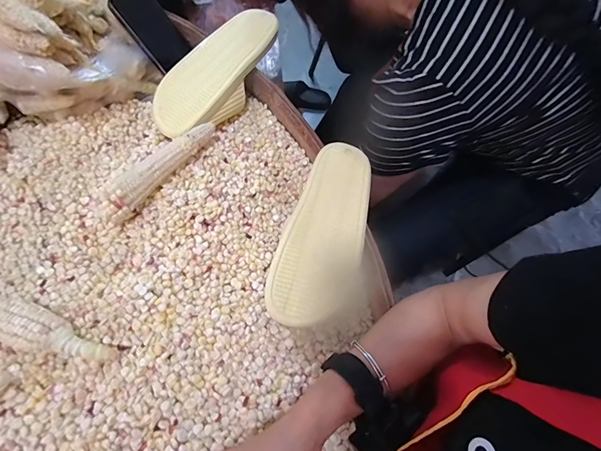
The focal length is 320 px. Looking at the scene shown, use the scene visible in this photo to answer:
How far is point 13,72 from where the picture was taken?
1.281 feet

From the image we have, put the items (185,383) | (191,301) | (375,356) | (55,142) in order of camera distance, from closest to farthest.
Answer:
1. (375,356)
2. (185,383)
3. (191,301)
4. (55,142)

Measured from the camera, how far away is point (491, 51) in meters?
0.40

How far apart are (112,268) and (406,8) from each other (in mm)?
520

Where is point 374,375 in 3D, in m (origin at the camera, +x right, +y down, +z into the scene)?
(0.069, 0.140, 0.303)

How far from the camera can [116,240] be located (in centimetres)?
42.2

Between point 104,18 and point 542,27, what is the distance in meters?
0.60

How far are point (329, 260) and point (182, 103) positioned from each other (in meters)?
0.32

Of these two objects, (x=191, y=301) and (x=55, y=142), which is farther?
(x=55, y=142)

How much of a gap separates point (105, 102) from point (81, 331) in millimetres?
345

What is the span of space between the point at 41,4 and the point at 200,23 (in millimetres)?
336

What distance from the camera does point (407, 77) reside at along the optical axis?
1.373ft

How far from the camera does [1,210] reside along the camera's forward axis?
41.3 cm

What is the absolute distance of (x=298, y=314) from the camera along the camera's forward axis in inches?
14.57

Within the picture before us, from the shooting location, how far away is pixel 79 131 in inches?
18.80

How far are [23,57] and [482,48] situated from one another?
54.5 cm

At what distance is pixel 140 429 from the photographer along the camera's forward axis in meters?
0.33

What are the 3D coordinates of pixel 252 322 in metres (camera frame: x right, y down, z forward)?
(-0.056, 0.115, 0.384)

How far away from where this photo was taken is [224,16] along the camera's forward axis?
0.67 meters

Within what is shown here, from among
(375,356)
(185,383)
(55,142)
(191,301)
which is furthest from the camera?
(55,142)

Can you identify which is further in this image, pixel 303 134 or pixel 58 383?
pixel 303 134

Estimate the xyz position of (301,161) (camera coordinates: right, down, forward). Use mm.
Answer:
(2, -97, 490)

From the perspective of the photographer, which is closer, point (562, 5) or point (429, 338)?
point (429, 338)
